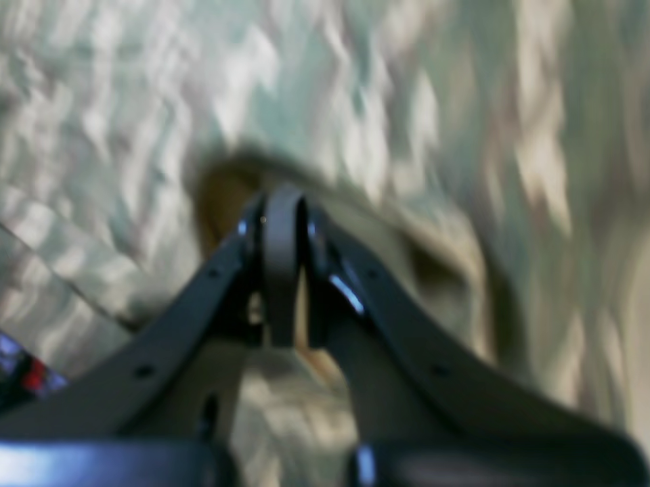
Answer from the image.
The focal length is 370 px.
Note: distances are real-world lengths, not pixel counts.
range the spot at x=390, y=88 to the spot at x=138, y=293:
196 mm
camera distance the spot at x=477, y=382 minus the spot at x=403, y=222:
-134 mm
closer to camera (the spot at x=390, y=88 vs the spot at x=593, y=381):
The spot at x=593, y=381
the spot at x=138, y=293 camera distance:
231 mm
